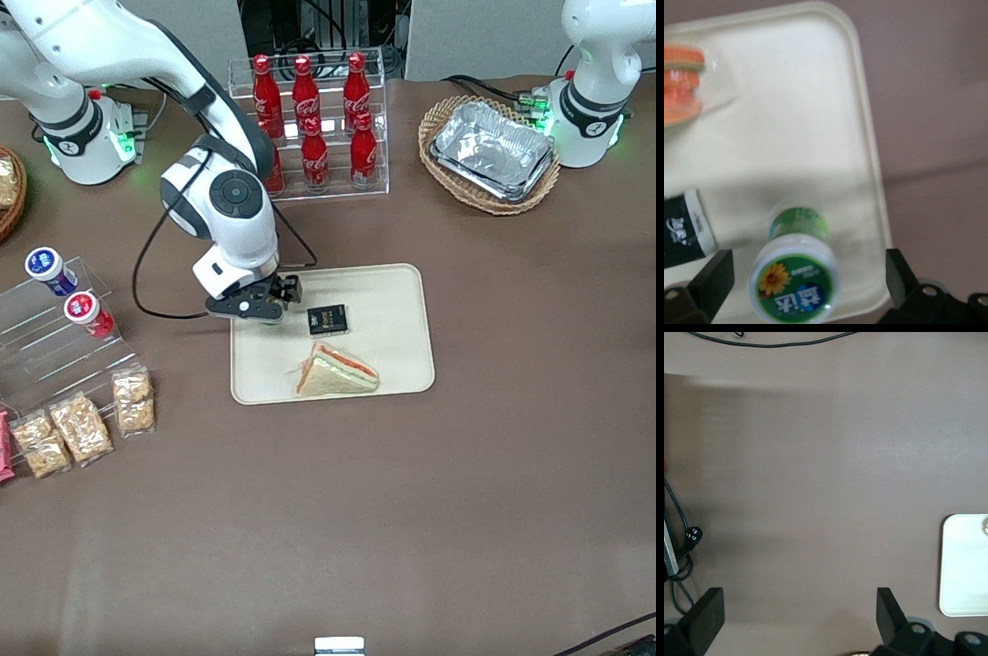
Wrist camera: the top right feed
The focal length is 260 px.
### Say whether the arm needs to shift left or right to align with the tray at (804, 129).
left

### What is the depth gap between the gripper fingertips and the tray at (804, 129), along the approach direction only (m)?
0.078 meters

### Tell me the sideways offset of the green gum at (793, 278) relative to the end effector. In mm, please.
11 millimeters to the left

